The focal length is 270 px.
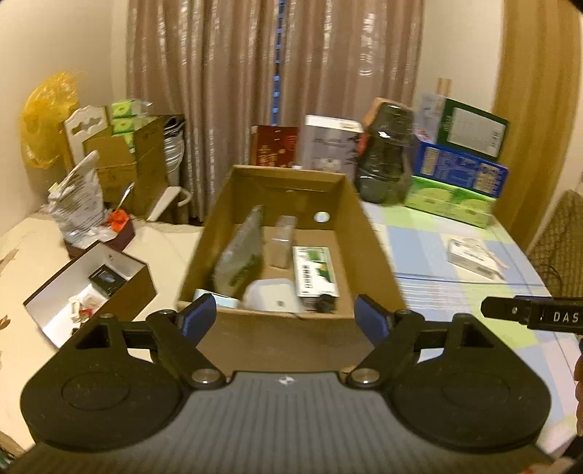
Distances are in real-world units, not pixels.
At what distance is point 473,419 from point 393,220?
2.086ft

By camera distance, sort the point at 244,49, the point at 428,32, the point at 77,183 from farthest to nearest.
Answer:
the point at 244,49
the point at 428,32
the point at 77,183

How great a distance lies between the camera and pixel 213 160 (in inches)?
64.06

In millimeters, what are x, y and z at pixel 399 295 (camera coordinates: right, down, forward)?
(114, 62, 250)

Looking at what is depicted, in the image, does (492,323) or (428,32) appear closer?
(492,323)

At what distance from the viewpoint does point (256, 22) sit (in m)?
1.178

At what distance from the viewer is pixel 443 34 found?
0.874m

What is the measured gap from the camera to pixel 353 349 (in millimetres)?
246

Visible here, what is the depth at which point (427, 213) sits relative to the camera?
67.3 cm

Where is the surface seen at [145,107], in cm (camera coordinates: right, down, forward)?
(-72.0, -64.4, 116.0)

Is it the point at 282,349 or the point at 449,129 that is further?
the point at 449,129

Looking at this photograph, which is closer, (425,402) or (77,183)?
(425,402)

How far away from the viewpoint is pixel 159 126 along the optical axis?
1.183 m

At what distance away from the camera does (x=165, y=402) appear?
0.048 m

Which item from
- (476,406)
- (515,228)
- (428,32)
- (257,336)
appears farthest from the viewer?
(428,32)

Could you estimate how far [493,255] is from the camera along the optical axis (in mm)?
535

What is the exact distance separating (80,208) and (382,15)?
5.744 ft

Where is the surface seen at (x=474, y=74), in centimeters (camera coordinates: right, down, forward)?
(71.1, -59.6, 71.1)

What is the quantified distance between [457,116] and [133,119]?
4.380 feet

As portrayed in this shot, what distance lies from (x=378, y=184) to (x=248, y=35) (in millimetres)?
1230

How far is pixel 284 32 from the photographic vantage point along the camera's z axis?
4.036 feet

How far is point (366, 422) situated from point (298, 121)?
1.666 m
